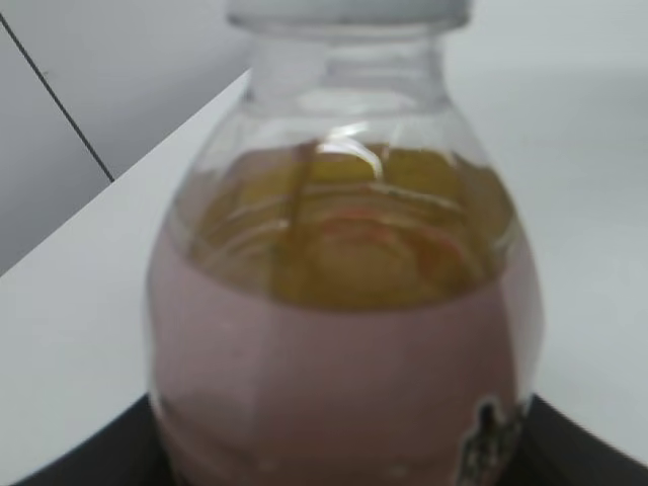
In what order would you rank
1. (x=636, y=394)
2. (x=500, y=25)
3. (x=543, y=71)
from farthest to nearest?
(x=500, y=25)
(x=543, y=71)
(x=636, y=394)

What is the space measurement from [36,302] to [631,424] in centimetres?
38.6

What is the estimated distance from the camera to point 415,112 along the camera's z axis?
43.2 cm

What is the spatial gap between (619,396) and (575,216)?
11.4 cm

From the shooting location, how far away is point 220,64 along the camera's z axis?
63.7 cm

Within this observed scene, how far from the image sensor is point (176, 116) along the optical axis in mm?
605

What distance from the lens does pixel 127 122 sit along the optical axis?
0.556 meters

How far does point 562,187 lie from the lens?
0.312 m

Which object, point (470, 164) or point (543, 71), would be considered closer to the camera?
point (470, 164)

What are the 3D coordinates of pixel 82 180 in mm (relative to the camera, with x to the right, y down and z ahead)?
(-254, -48, 529)

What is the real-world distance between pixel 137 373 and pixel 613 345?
253mm

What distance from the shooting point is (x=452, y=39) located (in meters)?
0.517

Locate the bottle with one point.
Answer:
(345, 335)

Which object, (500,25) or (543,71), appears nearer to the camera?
(543,71)

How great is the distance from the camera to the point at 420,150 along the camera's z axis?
39.2 centimetres

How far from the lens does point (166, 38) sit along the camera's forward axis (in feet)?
1.874

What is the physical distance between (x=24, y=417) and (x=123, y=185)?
0.811 feet

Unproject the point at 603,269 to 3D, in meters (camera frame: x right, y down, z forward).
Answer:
(0.144, 0.022, 0.259)
